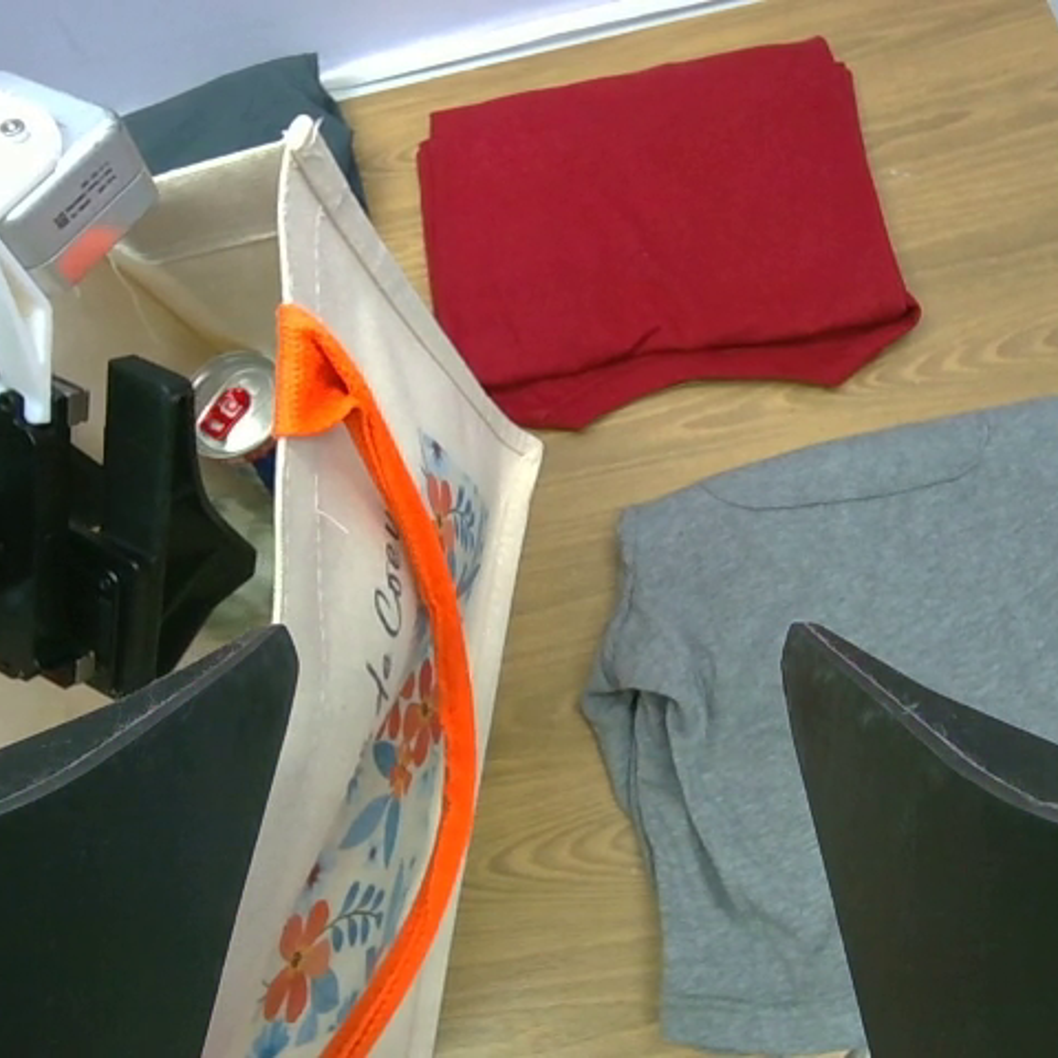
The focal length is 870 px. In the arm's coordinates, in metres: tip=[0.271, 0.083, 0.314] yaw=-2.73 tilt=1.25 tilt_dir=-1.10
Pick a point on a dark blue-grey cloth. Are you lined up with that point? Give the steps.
Dark blue-grey cloth: at (955, 545)
Going straight down, the gripper lands at: (651, 788)
Error right in the image: about 0.151 m
Error up in the image: about 0.108 m
Image right, in the arm's axes = (cos(yaw), sin(yaw)) = (cos(-2.73), sin(-2.73)) = (-0.916, -0.400)
Image up, in the arm's axes = (-sin(yaw), cos(yaw)) = (0.400, -0.916)
Move = error right * image right + error up * image up = 0.151 * (-0.916, -0.400) + 0.108 * (0.400, -0.916) = (-0.095, -0.159) m
Target = tip + move = (0.271, 0.083) + (-0.095, -0.159) = (0.176, -0.076) m
Distance to move = sqrt((-0.095)^2 + (-0.159)^2) = 0.185 m
Lined up (within 0.02 m)? 0.185 >= 0.02, so no
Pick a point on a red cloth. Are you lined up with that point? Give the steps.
Red cloth: at (638, 232)
Going straight down, the gripper lands at: (651, 788)
Error right in the image: about 0.006 m
Error up in the image: about 0.318 m
Image right, in the arm's axes = (cos(yaw), sin(yaw)) = (cos(-2.73), sin(-2.73)) = (-0.916, -0.400)
Image up, in the arm's axes = (-sin(yaw), cos(yaw)) = (0.400, -0.916)
Move = error right * image right + error up * image up = 0.006 * (-0.916, -0.400) + 0.318 * (0.400, -0.916) = (0.122, -0.294) m
Target = tip + move = (0.271, 0.083) + (0.122, -0.294) = (0.393, -0.211) m
Distance to move = sqrt(0.122^2 + (-0.294)^2) = 0.318 m
Lined up (within 0.02 m)? 0.318 >= 0.02, so no
